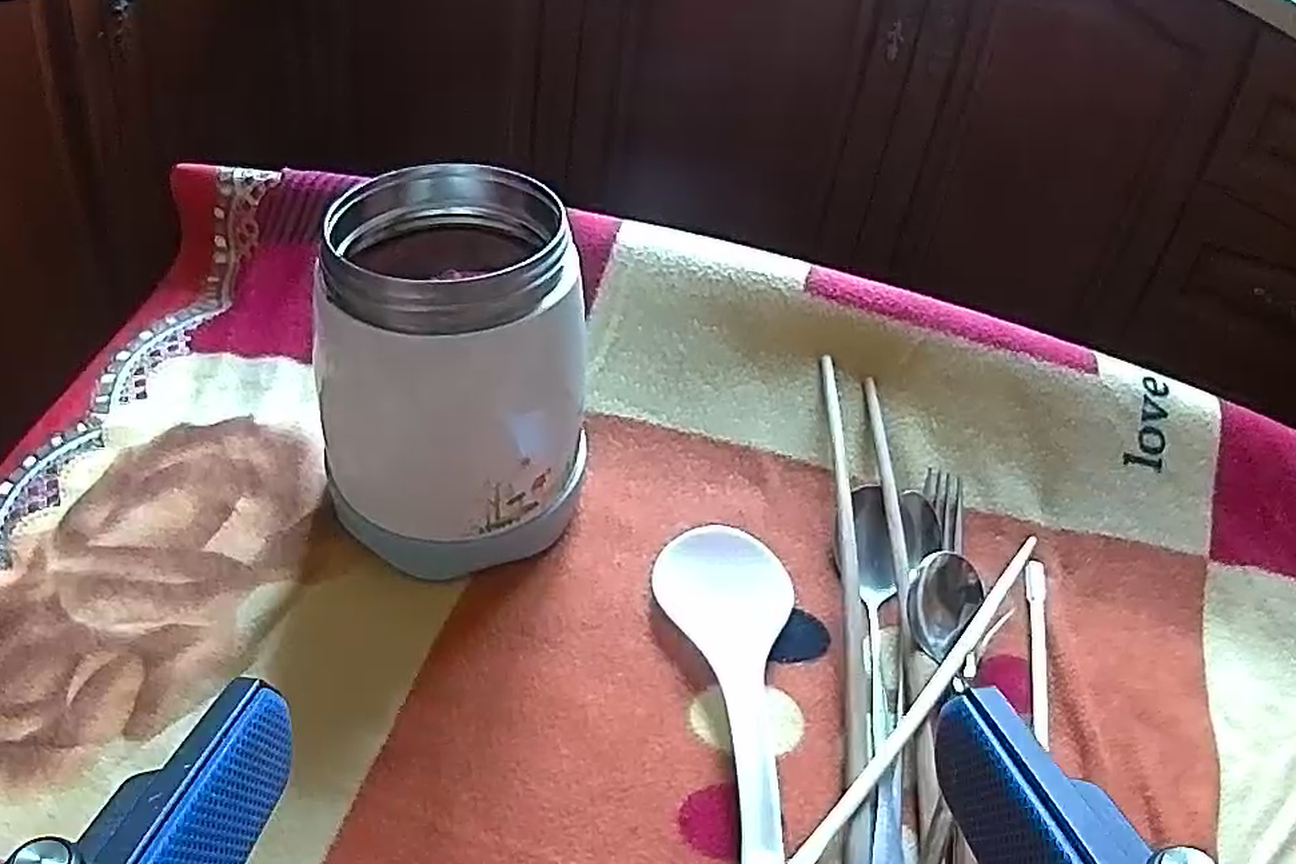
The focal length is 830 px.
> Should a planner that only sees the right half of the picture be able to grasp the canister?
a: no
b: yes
a: no
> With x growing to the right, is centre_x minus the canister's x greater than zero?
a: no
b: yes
b: yes
